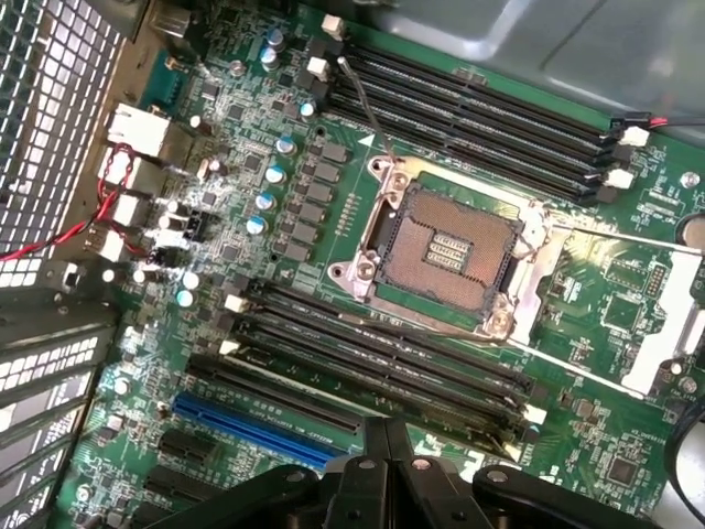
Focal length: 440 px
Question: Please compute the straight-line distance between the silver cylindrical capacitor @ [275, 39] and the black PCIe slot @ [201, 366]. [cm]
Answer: 16.2

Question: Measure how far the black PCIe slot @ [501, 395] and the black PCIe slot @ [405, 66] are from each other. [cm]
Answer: 16.6

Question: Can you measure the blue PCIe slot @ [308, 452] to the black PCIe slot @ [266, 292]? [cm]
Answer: 8.0

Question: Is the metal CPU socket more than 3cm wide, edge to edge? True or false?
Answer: true

